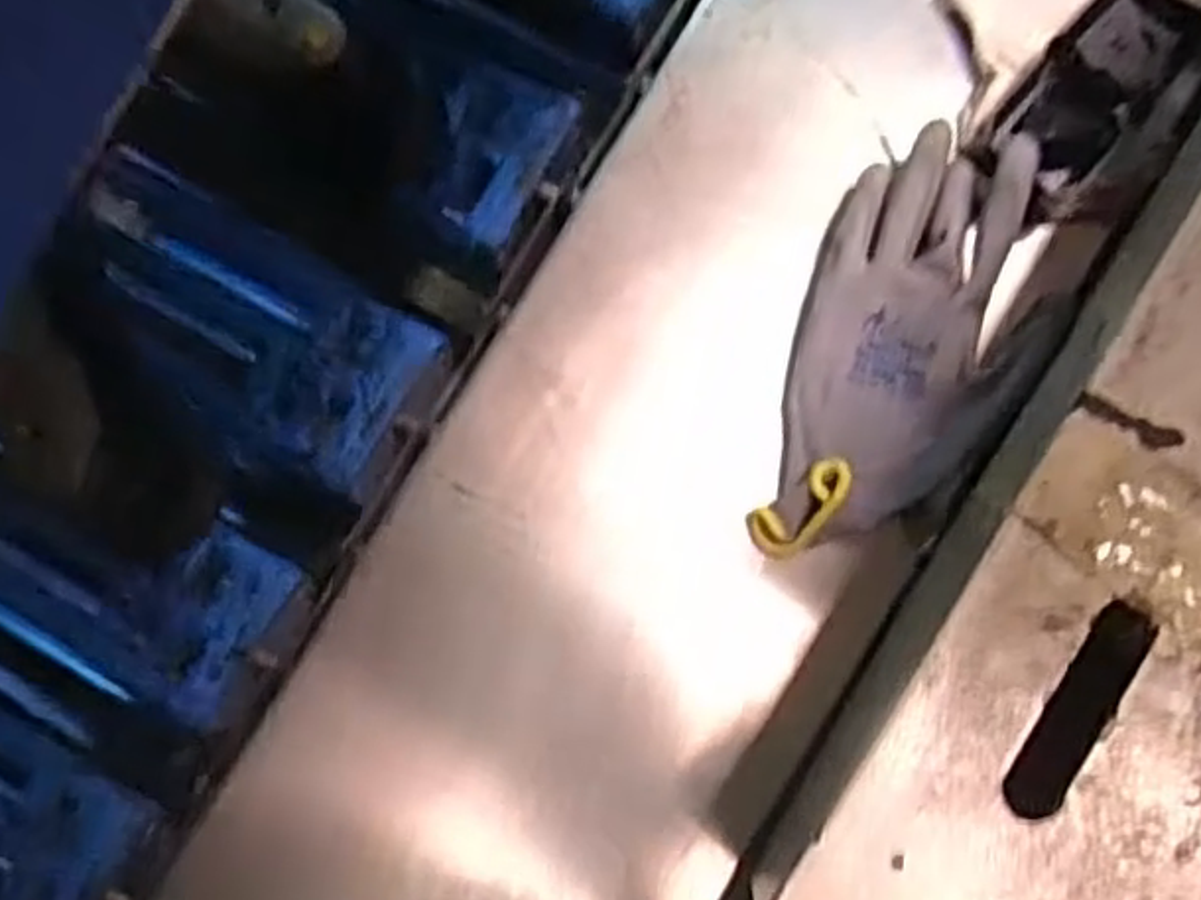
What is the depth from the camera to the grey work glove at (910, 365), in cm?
54.7
